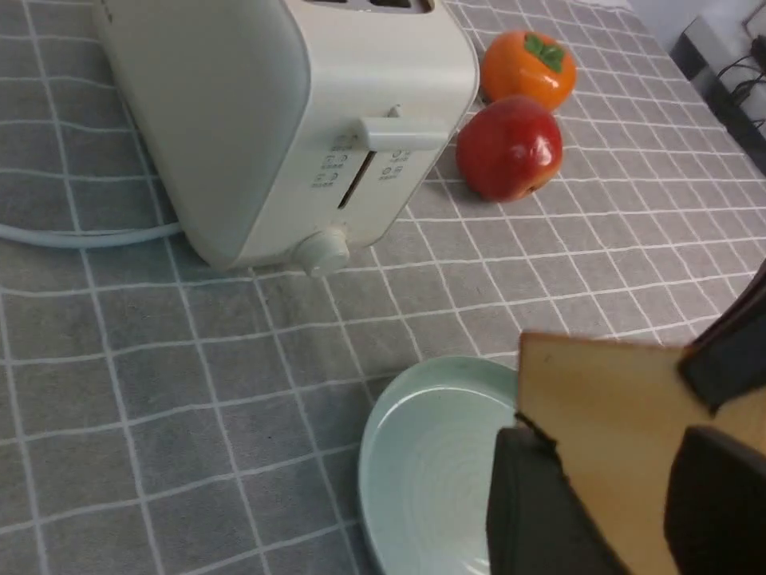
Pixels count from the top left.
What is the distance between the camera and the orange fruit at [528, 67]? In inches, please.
Estimated at 24.2 in.
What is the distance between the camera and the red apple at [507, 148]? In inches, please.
Estimated at 21.0 in.
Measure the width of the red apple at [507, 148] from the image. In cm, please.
Probably around 7.9 cm.
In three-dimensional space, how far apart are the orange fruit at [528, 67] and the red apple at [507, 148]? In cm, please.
Around 12.5 cm, point to point.
